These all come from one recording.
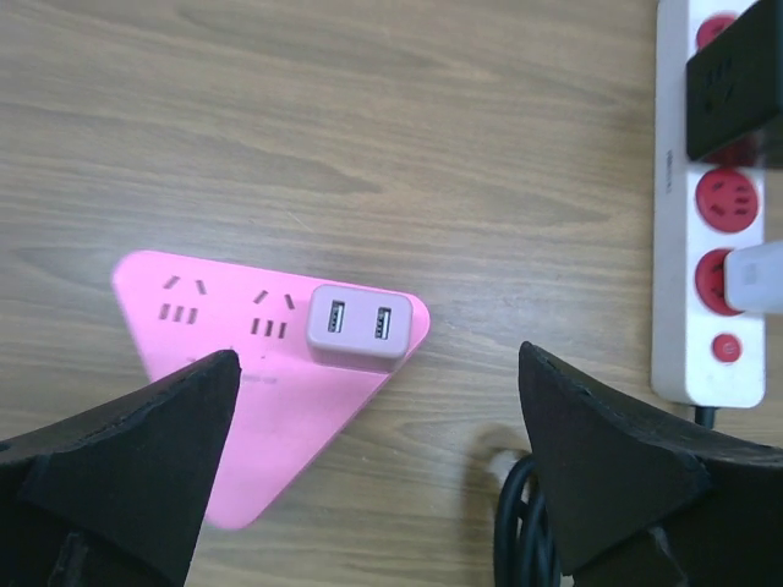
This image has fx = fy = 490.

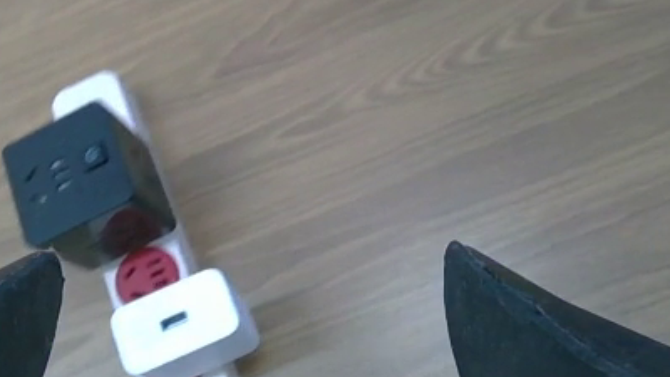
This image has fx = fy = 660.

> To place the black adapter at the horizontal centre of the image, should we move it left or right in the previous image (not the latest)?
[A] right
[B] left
[B]
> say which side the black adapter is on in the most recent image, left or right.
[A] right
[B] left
[B]
